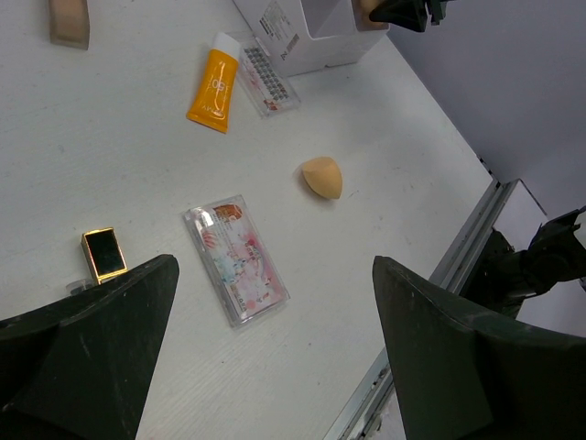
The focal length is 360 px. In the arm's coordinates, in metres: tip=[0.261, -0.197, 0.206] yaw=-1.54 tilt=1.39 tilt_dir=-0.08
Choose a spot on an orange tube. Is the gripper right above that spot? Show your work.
Orange tube: at (211, 109)
Where the gripper would land: (165, 334)
Offset right in the picture ≈ 0.007 m
Offset up in the picture ≈ 0.232 m
Picture right, in the arm's axes = (cos(yaw), sin(yaw)) = (cos(-1.54), sin(-1.54)) = (0.031, -1.000)
Picture up, in the arm's axes = (-sin(yaw), cos(yaw)) = (1.000, 0.031)
Move = offset right × picture right + offset up × picture up = 0.007 × (0.031, -1.000) + 0.232 × (1.000, 0.031) = (0.232, 0.000) m
Goal = tip + move = (0.261, -0.197) + (0.232, 0.000) = (0.493, -0.197) m
Distance to move = √(0.232² + 0.000²) = 0.232 m
Lined up (within 0.02 m)? 0.232 ≥ 0.02, so no
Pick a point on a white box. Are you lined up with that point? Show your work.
White box: at (308, 36)
Where the gripper would land: (165, 334)
Offset right in the picture ≈ 0.093 m
Offset up in the picture ≈ 0.337 m
Picture right, in the arm's axes = (cos(yaw), sin(yaw)) = (cos(-1.54), sin(-1.54)) = (0.031, -1.000)
Picture up, in the arm's axes = (-sin(yaw), cos(yaw)) = (1.000, 0.031)
Move = offset right × picture right + offset up × picture up = 0.093 × (0.031, -1.000) + 0.337 × (1.000, 0.031) = (0.340, -0.083) m
Goal = tip + move = (0.261, -0.197) + (0.340, -0.083) = (0.601, -0.280) m
Distance to move = √(0.340² + (-0.083)²) = 0.350 m
Lined up (within 0.02 m)? 0.350 ≥ 0.02, so no
